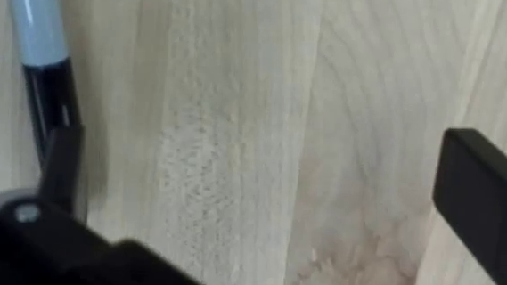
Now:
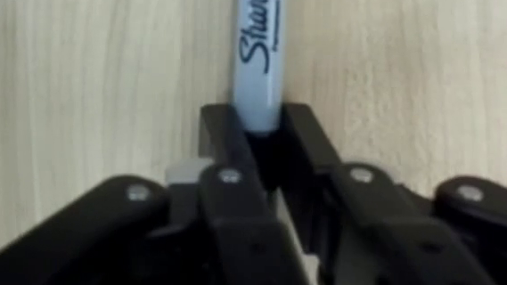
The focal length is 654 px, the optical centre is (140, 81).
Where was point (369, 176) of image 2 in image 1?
on the gripper
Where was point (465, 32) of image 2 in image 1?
out of view
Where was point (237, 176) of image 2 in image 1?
on the gripper
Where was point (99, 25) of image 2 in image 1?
out of view
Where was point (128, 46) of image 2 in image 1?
out of view
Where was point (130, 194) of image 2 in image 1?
on the gripper
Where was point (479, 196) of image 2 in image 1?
on the gripper
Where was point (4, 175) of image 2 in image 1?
out of view
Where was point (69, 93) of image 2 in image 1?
out of view
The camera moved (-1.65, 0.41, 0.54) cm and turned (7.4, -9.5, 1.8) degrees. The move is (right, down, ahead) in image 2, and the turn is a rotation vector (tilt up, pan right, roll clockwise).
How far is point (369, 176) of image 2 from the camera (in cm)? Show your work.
In image 1: it moves with the camera, so can't triangulate
Depth ≈ 12.7 cm
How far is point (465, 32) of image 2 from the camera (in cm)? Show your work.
In image 1: out of view, so can't triangulate
Depth ≈ 16.6 cm
